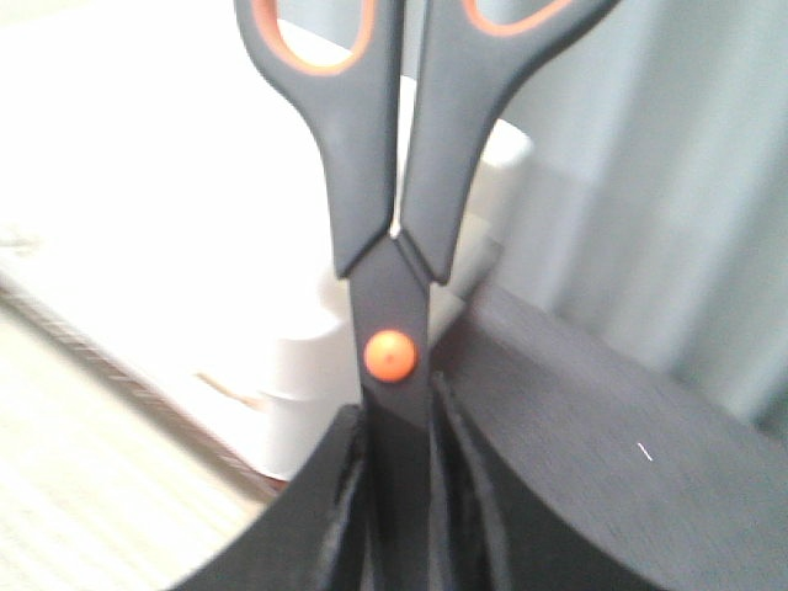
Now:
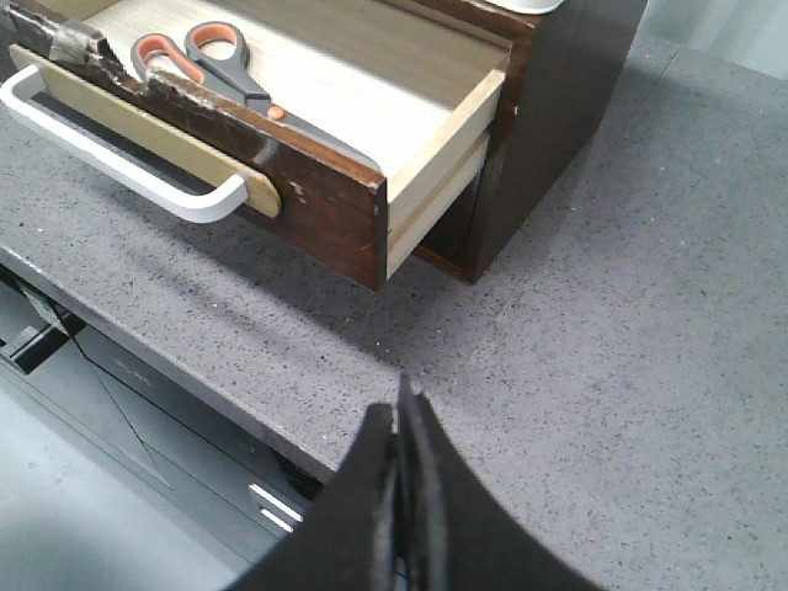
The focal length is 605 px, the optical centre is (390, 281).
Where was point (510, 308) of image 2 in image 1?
out of view
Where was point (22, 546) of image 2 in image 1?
out of view
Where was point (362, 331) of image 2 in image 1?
out of view
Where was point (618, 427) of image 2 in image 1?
out of view
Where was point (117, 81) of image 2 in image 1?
out of view
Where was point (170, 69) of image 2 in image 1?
out of view
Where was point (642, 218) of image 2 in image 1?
hidden
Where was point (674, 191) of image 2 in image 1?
hidden
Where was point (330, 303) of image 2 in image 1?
out of view
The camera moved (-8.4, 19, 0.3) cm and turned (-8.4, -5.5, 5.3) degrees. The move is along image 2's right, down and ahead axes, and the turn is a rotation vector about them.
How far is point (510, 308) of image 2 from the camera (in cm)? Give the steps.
Same point in image 1: out of view, so can't triangulate
Estimated depth ≈ 45.2 cm
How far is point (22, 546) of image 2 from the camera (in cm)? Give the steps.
Same point in image 1: out of view, so can't triangulate
Estimated depth ≈ 113.7 cm
